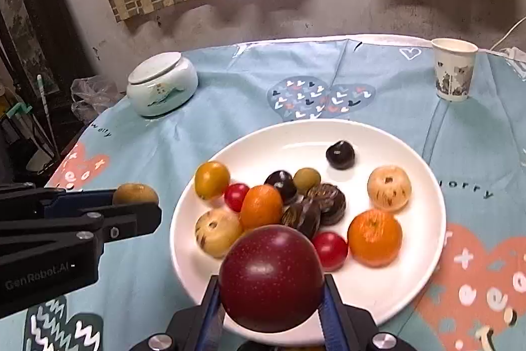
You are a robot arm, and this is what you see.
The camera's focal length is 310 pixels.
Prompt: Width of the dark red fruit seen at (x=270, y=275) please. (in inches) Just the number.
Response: 1.5

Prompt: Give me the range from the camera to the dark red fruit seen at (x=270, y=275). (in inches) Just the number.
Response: 4.0

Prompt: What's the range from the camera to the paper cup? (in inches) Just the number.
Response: 12.9

